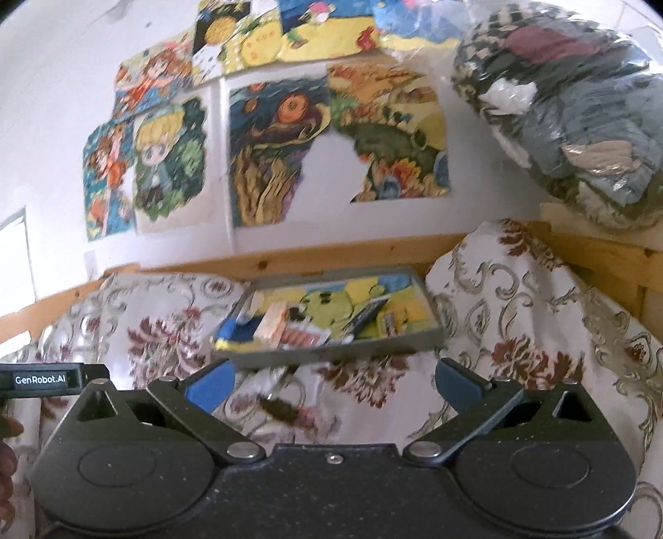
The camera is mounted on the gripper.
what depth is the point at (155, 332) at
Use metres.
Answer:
0.480 metres.
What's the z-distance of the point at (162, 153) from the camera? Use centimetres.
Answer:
Roughly 69.8 centimetres.
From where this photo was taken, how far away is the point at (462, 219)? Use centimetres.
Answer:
About 68.8 centimetres.
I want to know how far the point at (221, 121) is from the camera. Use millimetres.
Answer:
672 millimetres.
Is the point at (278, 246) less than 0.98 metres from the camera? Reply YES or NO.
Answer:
YES
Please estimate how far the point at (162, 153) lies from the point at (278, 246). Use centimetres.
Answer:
Best guess: 43.1 centimetres.
